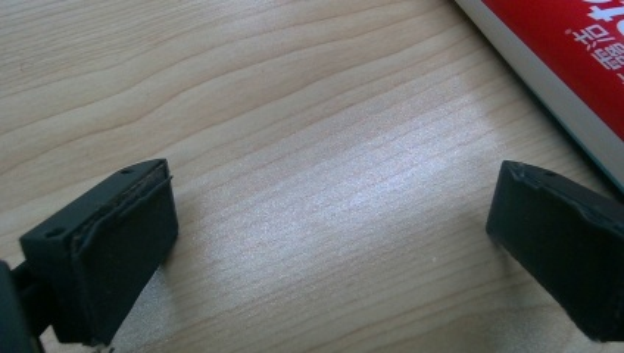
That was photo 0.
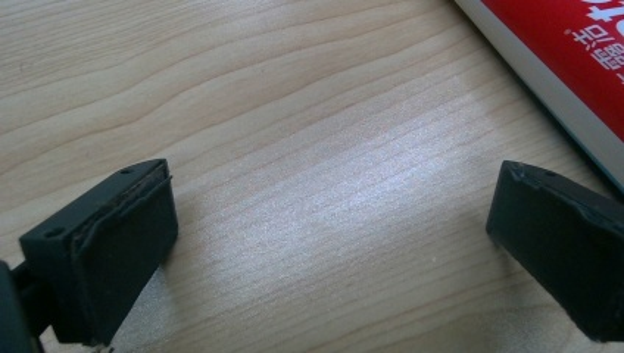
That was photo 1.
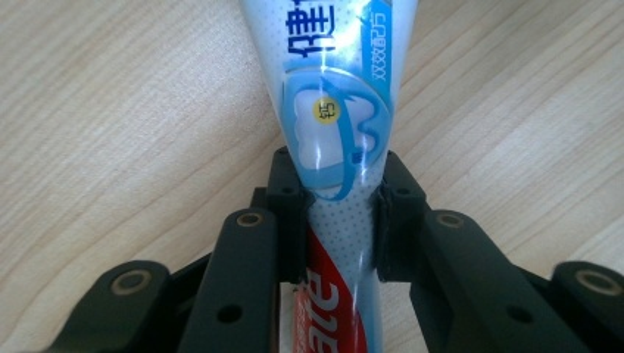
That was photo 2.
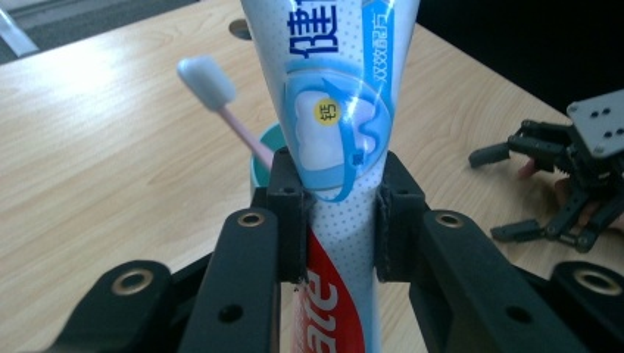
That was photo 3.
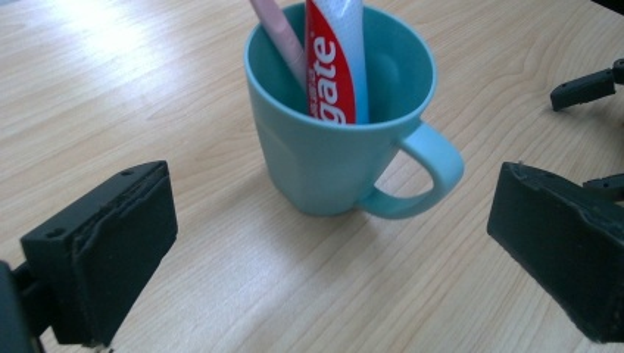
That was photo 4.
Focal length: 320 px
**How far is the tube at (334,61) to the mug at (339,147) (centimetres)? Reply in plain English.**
I'd say 3.9 centimetres.

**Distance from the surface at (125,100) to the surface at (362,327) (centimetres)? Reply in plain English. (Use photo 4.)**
Roughly 23.9 centimetres in a straight line.

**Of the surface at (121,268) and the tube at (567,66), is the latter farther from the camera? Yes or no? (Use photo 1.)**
Yes

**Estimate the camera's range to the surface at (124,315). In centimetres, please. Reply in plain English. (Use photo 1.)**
6.6 centimetres, roughly.

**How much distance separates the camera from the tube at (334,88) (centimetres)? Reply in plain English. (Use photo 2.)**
Approximately 7.3 centimetres.

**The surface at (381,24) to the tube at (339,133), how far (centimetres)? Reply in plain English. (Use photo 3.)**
Somewhere around 2.6 centimetres.

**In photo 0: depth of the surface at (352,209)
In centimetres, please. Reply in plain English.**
About 10.2 centimetres from the camera.

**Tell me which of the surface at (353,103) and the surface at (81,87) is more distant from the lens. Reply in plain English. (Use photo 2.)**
the surface at (81,87)

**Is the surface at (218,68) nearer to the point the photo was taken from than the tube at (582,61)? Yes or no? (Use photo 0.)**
No

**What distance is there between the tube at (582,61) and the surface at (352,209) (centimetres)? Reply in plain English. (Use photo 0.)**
About 8.1 centimetres apart.

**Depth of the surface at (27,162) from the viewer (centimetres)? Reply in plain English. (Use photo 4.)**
Close to 21.7 centimetres.

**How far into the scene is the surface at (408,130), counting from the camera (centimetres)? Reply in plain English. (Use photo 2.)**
It's 12.7 centimetres away.

